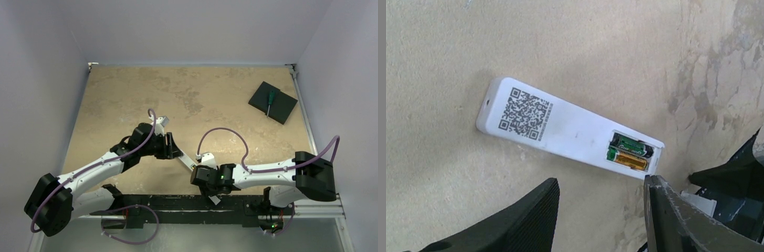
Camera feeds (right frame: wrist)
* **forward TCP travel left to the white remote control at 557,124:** 6.0 centimetres
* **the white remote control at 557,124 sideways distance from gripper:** 3.4 centimetres left
